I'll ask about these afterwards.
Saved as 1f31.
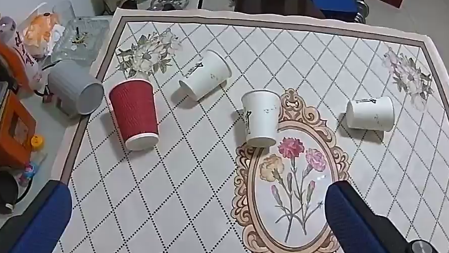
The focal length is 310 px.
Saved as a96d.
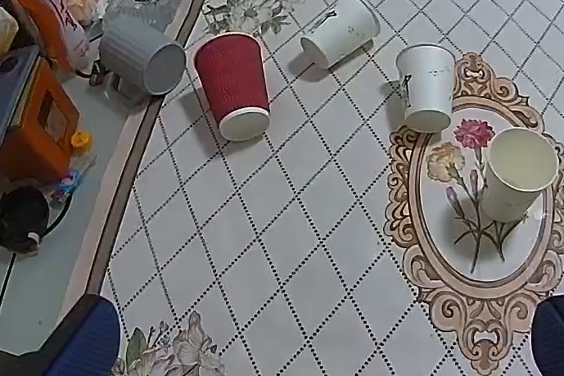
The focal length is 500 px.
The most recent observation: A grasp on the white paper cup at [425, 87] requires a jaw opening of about fifty-eight millimetres.
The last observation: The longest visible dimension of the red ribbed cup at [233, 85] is one hundred thirty millimetres.
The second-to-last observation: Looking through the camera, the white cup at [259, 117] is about five hundred eighteen millimetres away.
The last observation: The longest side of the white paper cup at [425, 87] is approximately one hundred four millimetres.
